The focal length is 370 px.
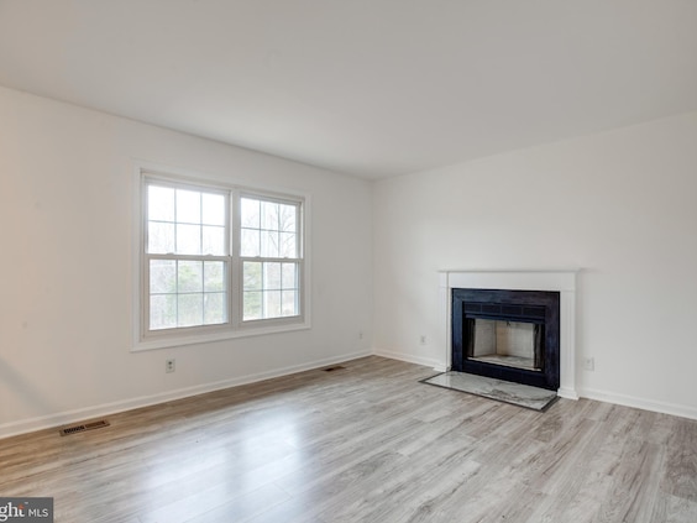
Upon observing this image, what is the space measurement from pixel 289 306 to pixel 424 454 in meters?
2.56

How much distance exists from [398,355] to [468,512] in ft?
10.8

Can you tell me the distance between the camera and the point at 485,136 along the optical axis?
142 inches

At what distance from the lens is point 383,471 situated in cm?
227

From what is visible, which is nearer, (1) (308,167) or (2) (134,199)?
(2) (134,199)

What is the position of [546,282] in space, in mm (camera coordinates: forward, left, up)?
(3712, -2030, -215)

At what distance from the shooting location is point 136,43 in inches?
88.2

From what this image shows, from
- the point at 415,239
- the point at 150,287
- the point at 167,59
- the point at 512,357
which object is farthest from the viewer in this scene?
the point at 415,239

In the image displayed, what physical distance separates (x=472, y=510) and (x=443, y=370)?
2.66 m

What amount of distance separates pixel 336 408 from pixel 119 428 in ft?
5.62

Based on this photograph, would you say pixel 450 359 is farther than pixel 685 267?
Yes

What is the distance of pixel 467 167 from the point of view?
4.46 metres

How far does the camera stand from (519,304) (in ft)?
12.8

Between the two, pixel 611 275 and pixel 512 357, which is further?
pixel 512 357

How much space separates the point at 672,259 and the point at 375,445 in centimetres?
291

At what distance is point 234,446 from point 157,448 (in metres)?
0.52

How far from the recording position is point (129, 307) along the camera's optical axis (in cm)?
338

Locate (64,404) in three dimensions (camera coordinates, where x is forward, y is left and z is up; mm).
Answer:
(3047, 2246, -1139)

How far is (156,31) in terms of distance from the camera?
2.12 meters

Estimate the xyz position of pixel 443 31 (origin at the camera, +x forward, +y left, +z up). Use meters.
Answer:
(2.03, -0.53, 1.27)

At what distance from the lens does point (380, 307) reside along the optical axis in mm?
5438

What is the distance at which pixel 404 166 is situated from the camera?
4732 mm

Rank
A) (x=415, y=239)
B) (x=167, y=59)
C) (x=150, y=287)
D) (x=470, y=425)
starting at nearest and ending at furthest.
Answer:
(x=167, y=59), (x=470, y=425), (x=150, y=287), (x=415, y=239)
